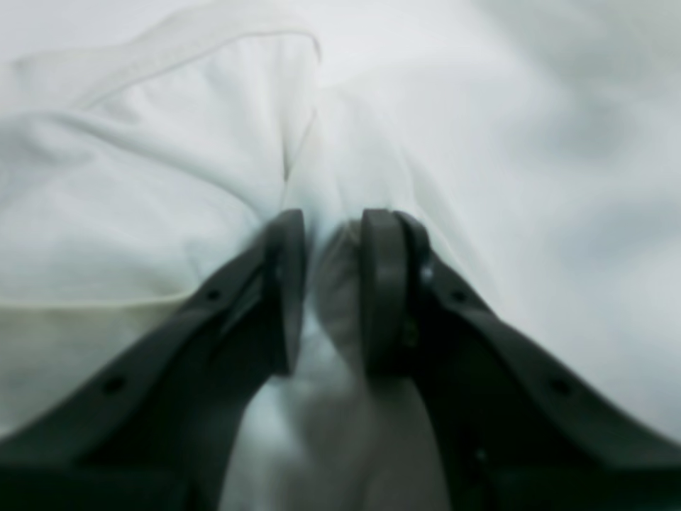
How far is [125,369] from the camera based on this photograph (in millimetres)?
62

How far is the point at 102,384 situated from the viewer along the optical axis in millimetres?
60

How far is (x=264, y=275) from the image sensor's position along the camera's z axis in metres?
0.091

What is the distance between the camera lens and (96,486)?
0.135 feet

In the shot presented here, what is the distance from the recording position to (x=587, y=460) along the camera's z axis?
4.9cm
